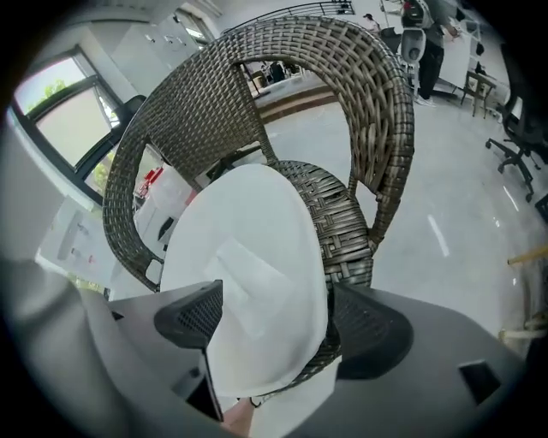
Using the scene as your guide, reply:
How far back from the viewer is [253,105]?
0.213m

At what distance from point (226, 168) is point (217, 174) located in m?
0.087

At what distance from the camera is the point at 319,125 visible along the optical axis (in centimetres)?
105.3

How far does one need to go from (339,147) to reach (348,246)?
950 millimetres

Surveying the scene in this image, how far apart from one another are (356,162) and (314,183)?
0.081m

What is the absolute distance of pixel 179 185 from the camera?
0.671 m

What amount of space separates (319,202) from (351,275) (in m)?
0.101

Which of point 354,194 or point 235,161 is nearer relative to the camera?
point 354,194

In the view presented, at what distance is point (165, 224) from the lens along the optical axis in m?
0.878

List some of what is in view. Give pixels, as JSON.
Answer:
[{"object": "cushion", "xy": [256, 273]}]

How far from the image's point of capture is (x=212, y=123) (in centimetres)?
23.8

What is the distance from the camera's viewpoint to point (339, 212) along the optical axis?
0.495ft

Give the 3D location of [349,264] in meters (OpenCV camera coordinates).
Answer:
(0.072, 0.044, 0.115)

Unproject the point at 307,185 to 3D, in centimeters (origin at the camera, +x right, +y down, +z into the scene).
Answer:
(5.0, -5.6, 19.9)

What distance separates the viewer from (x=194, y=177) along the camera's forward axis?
31.8 centimetres

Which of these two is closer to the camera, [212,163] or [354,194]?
[354,194]

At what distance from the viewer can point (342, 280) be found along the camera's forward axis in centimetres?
11.2

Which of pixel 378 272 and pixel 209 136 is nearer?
pixel 209 136
